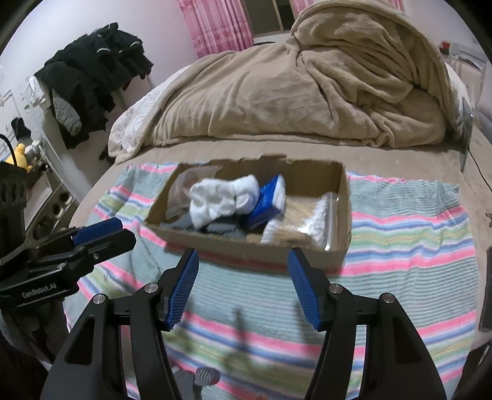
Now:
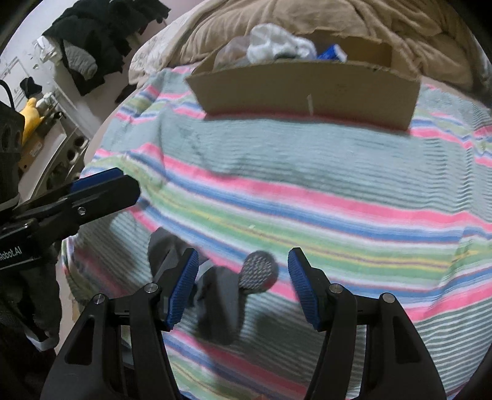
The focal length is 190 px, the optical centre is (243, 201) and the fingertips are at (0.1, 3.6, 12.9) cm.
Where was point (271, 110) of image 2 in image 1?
[215, 253]
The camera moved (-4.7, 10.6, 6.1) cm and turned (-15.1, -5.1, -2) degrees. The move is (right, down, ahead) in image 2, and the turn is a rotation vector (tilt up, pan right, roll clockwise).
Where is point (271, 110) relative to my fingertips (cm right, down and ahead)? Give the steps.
Same point in image 1: (215, 253)
Lens distortion: too large to triangulate
Depth ≈ 19.3 cm
Right of the camera ≈ 3.2 cm
Down from the camera ≈ -10.2 cm
Offset = (right, down, depth) − fingertips = (3.2, -10.2, 19.3) − (0.1, 3.6, 12.9) = (3.1, -13.8, 6.4) cm
Would closing now pinch that exact spot? no
